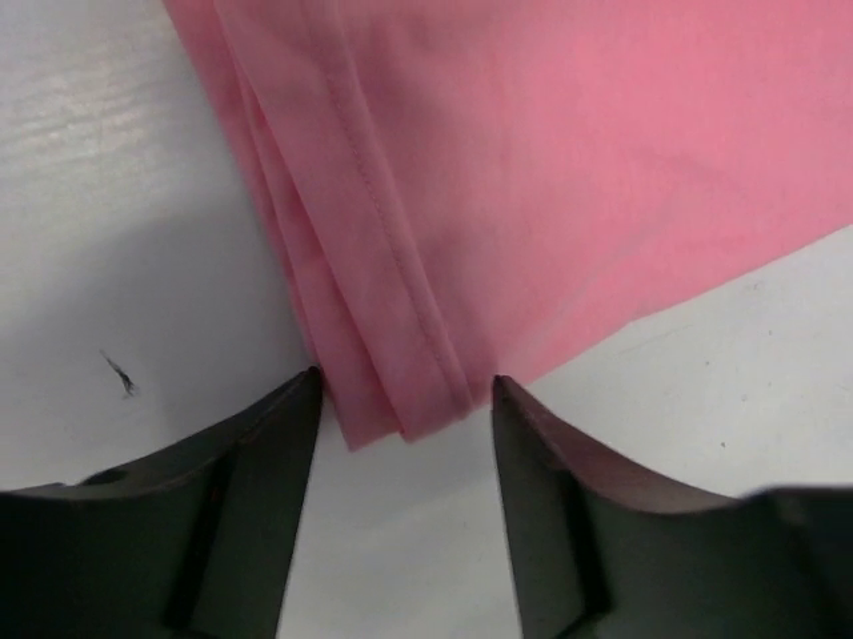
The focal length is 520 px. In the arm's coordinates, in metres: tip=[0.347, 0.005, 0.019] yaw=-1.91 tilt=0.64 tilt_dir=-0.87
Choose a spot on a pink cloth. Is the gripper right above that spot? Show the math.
Pink cloth: pixel (489, 180)
Going straight down, the gripper lands at: (403, 384)
Error right in the image ≈ 0.030 m
Error up in the image ≈ 0.055 m
Image right, in the arm's axes = (cos(yaw), sin(yaw)) = (cos(-1.91), sin(-1.91)) = (-0.333, -0.943)
Image up, in the arm's axes = (-sin(yaw), cos(yaw)) = (0.943, -0.333)
Move = error right × image right + error up × image up = 0.030 × (-0.333, -0.943) + 0.055 × (0.943, -0.333) = (0.042, -0.047) m
Goal = tip + move = (0.347, 0.005) + (0.042, -0.047) = (0.389, -0.042) m
Length of the move = √(0.042² + (-0.047)²) = 0.063 m
Lined up (within 0.02 m)? 0.063 ≥ 0.02, so no
